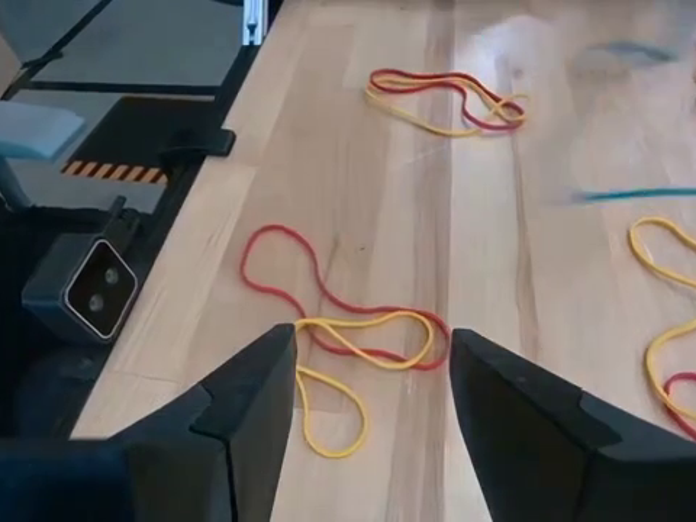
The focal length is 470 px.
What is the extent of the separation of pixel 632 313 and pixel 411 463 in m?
0.145

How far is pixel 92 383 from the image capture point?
24.8 centimetres

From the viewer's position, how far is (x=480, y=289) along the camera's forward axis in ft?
0.888

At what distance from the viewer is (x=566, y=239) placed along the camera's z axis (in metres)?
0.289

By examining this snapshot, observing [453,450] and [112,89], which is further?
[112,89]

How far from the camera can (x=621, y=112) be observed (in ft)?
1.184

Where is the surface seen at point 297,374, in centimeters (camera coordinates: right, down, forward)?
(-2.6, 5.9, 24.4)

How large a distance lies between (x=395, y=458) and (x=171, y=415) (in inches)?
6.87

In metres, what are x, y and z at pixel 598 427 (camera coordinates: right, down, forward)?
(0.034, 0.023, 0.064)

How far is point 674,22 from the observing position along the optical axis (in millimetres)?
435

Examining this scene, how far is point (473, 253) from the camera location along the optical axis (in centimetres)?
28.7

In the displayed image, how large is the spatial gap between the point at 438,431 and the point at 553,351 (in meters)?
0.074

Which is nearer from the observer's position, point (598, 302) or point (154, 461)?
point (154, 461)

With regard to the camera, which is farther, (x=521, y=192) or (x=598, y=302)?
(x=521, y=192)

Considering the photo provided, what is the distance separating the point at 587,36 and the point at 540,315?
31.2cm

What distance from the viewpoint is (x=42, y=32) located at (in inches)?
95.43

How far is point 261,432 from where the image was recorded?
0.240 ft
